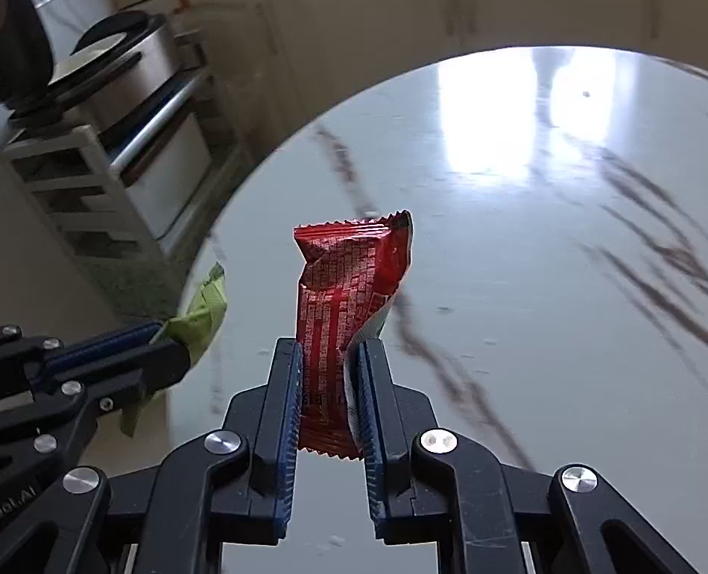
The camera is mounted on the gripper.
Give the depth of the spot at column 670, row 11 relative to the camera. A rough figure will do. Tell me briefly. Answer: In camera coordinates, the spot at column 670, row 11 has a depth of 662 mm.
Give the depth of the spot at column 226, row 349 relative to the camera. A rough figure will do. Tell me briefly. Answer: In camera coordinates, the spot at column 226, row 349 has a depth of 242 mm.
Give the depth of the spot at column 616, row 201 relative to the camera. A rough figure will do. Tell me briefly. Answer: In camera coordinates, the spot at column 616, row 201 has a depth of 251 mm.
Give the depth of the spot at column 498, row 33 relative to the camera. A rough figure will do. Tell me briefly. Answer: In camera coordinates, the spot at column 498, row 33 has a depth of 825 mm.
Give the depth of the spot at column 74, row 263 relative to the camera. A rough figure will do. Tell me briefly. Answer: In camera coordinates, the spot at column 74, row 263 has a depth of 944 mm.
